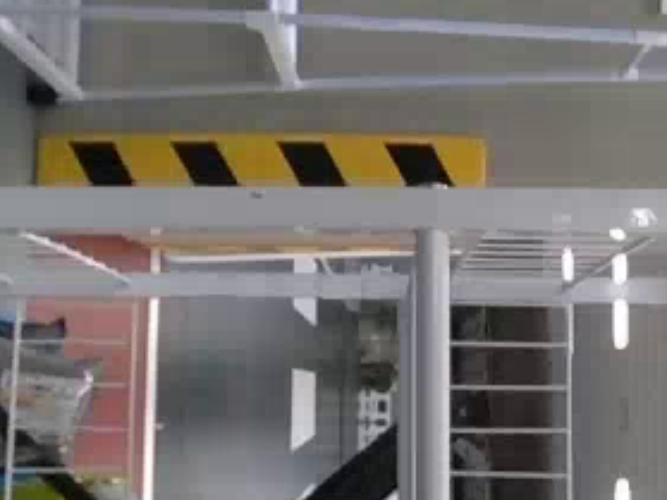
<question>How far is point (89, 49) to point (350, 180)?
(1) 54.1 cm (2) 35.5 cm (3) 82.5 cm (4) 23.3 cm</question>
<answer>1</answer>
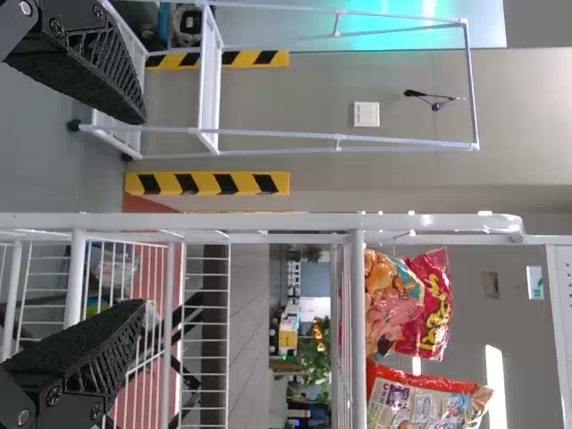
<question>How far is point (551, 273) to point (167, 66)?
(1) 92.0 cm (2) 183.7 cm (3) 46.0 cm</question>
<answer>2</answer>
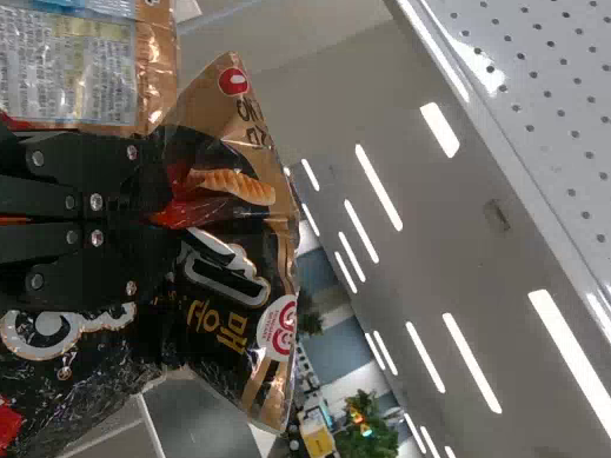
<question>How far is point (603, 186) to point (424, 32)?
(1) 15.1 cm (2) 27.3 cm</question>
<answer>1</answer>
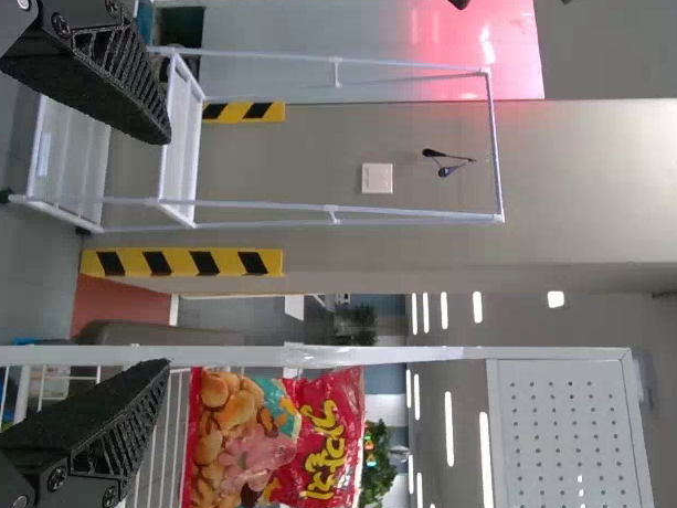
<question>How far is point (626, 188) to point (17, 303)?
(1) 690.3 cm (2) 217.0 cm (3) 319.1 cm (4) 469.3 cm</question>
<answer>2</answer>
